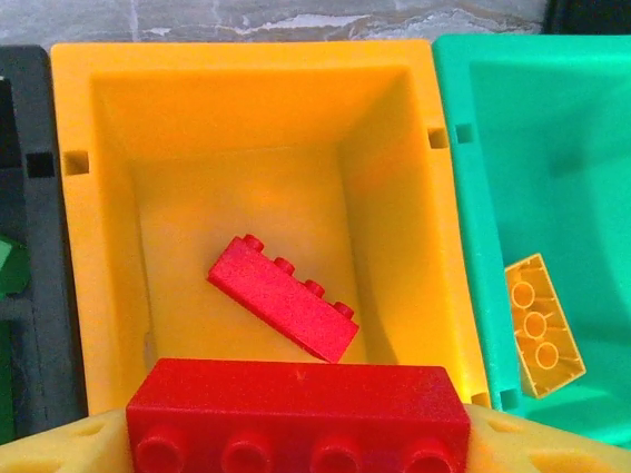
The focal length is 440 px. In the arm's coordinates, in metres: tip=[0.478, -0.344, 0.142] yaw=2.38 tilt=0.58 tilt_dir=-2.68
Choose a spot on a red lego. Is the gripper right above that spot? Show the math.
Red lego: pixel (298, 434)
Where the gripper would land: (292, 432)
Offset right in the image ≈ -0.002 m
Offset up in the image ≈ 0.004 m
Image right, in the arm's axes = (cos(yaw), sin(yaw)) = (cos(2.38), sin(2.38)) = (-0.724, 0.690)
Image up, in the arm's axes = (-sin(yaw), cos(yaw)) = (-0.690, -0.724)
Move = offset right · image right + offset up · image up = -0.002 · (-0.724, 0.690) + 0.004 · (-0.690, -0.724) = (-0.001, -0.004) m
Target = tip + move = (0.478, -0.344) + (-0.001, -0.004) = (0.477, -0.348) m
Distance to move = √((-0.001)² + (-0.004)²) = 0.004 m
Lined up (within 0.02 m)? 0.004 < 0.02, so yes
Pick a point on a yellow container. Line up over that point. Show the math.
Yellow container: pixel (236, 61)
Where the gripper would land: (292, 432)
Offset right in the image ≈ -0.009 m
Offset up in the image ≈ 0.102 m
Image right, in the arm's axes = (cos(yaw), sin(yaw)) = (cos(2.38), sin(2.38)) = (-0.724, 0.690)
Image up, in the arm's axes = (-sin(yaw), cos(yaw)) = (-0.690, -0.724)
Move = offset right · image right + offset up · image up = -0.009 · (-0.724, 0.690) + 0.102 · (-0.690, -0.724) = (-0.064, -0.080) m
Target = tip + move = (0.478, -0.344) + (-0.064, -0.080) = (0.414, -0.424) m
Distance to move = √((-0.064)² + (-0.080)²) = 0.102 m
Lined up to begin with (within 0.02 m)? 0.102 ≥ 0.02, so no
